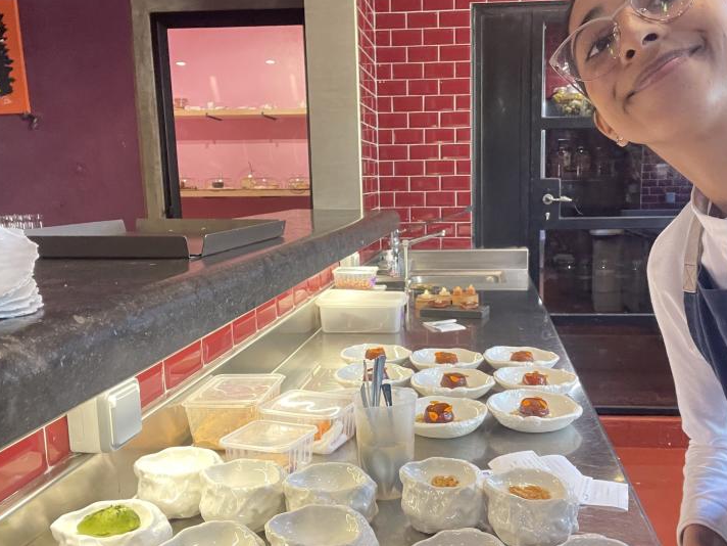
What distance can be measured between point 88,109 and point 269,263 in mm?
3601

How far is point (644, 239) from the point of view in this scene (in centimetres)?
426

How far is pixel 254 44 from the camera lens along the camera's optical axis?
6.23 metres

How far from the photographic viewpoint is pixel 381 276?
3240mm

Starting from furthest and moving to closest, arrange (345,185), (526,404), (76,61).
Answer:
(76,61) > (345,185) > (526,404)

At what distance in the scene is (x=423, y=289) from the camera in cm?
309

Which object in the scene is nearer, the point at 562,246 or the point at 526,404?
the point at 526,404

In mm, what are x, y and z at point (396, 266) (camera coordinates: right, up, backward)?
(162, 32, -3204)

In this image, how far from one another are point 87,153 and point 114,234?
3345 mm

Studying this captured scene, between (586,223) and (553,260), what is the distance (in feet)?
1.05

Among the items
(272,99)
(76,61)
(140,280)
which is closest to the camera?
(140,280)

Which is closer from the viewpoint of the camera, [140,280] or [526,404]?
[140,280]

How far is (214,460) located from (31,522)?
1.07 feet

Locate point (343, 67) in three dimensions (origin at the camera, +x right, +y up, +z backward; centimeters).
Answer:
(-9, 101, -332)

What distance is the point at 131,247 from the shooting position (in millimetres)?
1050

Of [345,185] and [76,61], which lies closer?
[345,185]

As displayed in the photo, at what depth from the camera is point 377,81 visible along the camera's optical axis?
418cm

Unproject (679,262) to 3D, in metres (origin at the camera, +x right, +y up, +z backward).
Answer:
(0.66, 0.02, -1.35)

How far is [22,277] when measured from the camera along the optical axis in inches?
23.9

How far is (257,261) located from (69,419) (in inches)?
18.6

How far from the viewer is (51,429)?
1147 millimetres

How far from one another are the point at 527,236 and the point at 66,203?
2898 mm

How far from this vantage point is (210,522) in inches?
42.0
